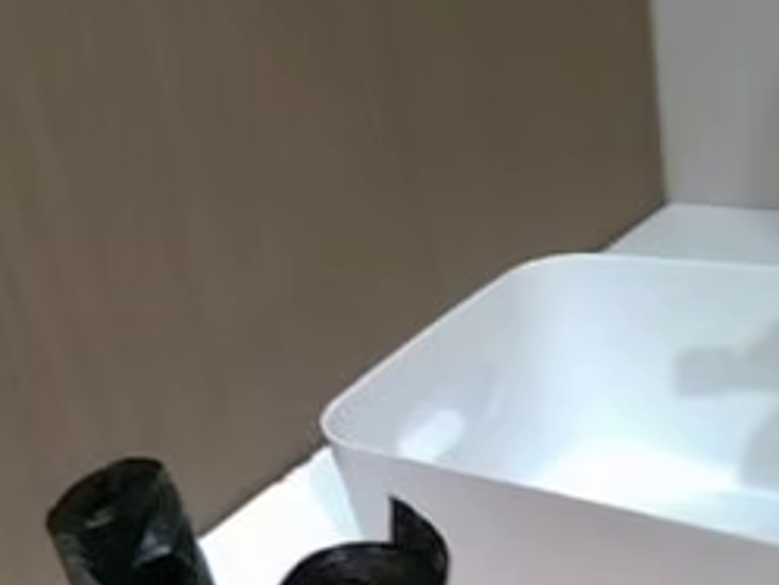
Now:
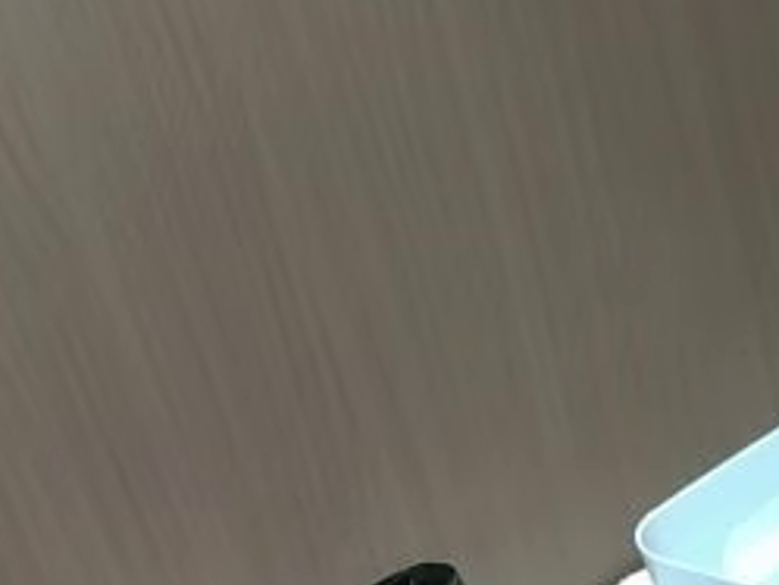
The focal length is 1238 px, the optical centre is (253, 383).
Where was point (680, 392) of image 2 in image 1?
[340, 285]
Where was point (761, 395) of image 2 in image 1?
[412, 288]
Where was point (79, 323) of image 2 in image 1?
out of view
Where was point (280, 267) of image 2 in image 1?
out of view
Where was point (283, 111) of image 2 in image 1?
out of view
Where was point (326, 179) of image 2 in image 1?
out of view
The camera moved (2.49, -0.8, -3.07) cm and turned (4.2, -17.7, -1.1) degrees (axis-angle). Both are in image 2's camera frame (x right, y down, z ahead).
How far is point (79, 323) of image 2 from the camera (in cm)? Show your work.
Match in image 1: out of view, so can't triangulate
Depth by eye ~ 55.0 cm
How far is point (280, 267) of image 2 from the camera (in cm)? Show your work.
Match in image 1: out of view, so can't triangulate
Depth by eye ~ 58.8 cm
